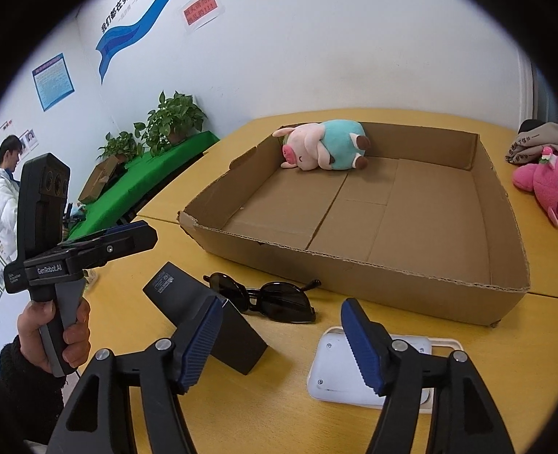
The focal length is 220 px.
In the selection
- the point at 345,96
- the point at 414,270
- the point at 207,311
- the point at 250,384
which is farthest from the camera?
the point at 345,96

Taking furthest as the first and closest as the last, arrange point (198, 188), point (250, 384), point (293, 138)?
point (198, 188) > point (293, 138) > point (250, 384)

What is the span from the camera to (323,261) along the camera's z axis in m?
0.21

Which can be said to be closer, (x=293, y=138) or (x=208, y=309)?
(x=208, y=309)

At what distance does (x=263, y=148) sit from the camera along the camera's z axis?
470mm

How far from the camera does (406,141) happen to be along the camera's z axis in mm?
382

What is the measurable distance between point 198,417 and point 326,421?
0.14m

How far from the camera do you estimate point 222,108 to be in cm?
107.7

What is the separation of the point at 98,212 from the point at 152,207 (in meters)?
0.63

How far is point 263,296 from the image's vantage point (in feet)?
0.81

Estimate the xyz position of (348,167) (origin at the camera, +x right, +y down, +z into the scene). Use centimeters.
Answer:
(13.8, -12.0, 42.2)

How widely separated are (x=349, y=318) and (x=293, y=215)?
0.29 meters

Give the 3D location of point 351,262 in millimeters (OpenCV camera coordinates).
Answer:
(63, 31, 187)

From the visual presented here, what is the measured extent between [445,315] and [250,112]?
1.12 m

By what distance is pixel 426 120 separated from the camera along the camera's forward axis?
1.811ft

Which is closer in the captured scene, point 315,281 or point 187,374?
point 187,374

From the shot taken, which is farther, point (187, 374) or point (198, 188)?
point (198, 188)

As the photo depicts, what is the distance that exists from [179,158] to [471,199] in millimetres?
1311

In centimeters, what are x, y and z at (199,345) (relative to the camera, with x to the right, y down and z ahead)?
(-3.3, 4.9, 8.0)

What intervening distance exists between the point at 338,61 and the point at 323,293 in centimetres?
82.5

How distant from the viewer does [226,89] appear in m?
0.97

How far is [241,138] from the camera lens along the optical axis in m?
0.90

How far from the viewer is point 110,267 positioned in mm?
462
